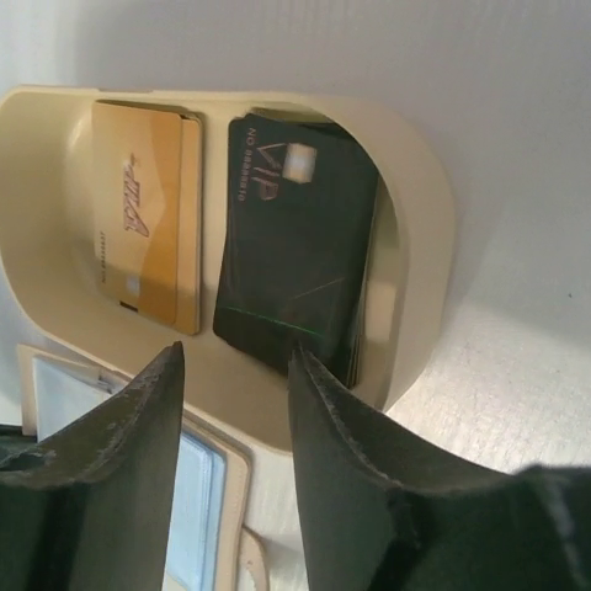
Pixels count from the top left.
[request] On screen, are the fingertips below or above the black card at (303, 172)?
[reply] below
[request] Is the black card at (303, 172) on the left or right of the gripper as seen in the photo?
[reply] right
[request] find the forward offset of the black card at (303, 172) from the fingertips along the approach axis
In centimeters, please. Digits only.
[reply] 5.6
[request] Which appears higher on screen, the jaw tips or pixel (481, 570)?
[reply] the jaw tips
